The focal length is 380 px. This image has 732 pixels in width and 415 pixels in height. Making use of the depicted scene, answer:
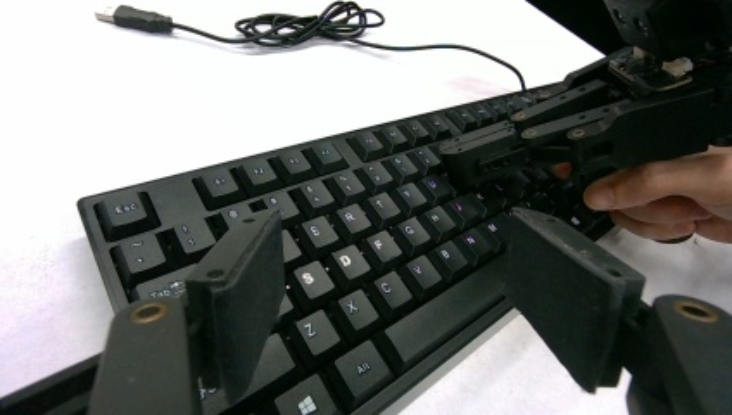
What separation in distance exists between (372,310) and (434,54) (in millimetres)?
282

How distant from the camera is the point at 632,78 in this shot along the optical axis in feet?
0.574

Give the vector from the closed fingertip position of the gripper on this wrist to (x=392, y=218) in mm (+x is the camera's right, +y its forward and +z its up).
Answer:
(4, 71, 2)

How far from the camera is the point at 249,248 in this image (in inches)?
3.18

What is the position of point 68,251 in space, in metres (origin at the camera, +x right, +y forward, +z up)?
(-0.121, 0.151, -0.018)

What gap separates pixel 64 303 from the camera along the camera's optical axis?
0.139 m

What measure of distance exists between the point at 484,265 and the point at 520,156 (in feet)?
0.196

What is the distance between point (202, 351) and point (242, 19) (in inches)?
10.84

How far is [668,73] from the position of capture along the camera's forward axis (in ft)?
0.545

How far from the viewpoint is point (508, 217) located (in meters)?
0.212

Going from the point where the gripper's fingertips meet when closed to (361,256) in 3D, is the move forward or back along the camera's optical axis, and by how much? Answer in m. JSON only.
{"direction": "forward", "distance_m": 0.051}

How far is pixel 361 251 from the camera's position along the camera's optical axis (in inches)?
6.75

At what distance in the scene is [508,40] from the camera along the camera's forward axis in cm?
42.8

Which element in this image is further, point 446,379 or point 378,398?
point 446,379

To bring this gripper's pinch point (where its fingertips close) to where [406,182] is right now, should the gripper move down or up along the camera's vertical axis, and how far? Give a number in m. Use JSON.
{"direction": "up", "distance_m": 0.021}

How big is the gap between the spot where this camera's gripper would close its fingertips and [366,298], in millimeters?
51

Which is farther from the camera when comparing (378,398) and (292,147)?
(292,147)

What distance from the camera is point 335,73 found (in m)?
0.288

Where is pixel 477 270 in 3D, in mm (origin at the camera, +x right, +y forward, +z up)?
(55, 186, -31)

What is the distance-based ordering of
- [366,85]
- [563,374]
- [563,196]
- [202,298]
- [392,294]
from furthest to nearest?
1. [366,85]
2. [563,196]
3. [563,374]
4. [392,294]
5. [202,298]

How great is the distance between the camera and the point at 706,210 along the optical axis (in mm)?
192

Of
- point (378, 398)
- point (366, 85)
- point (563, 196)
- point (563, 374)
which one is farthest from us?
point (366, 85)

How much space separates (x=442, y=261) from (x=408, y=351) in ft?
0.156

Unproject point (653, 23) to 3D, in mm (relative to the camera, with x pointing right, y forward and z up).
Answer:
(117, 152, 75)

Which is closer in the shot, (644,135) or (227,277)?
(227,277)

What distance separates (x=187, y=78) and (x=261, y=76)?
0.048 m

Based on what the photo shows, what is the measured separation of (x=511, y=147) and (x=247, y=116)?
0.155 metres
